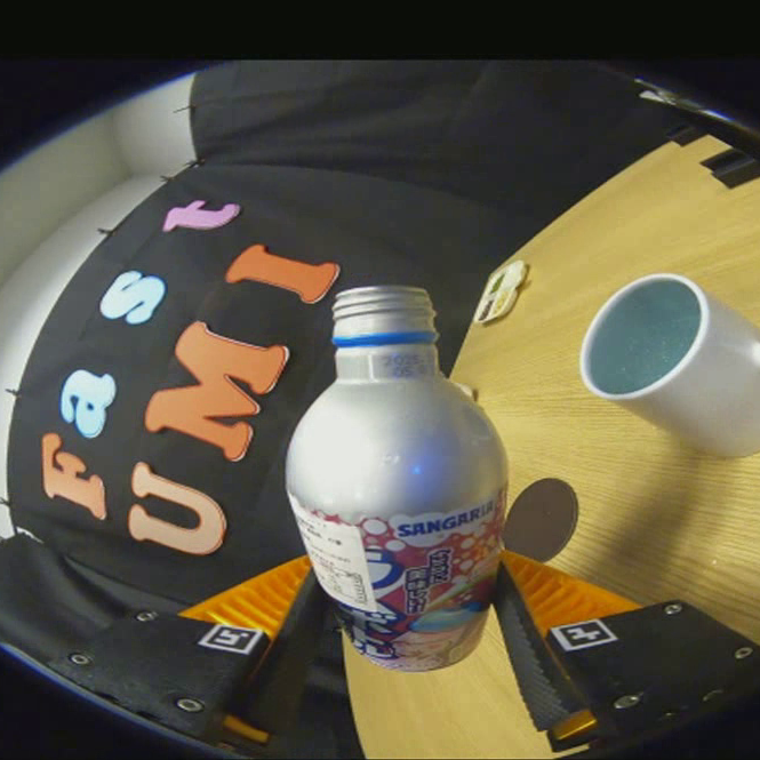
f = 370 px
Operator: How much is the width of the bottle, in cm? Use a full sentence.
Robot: The true width of the bottle is 6 cm.
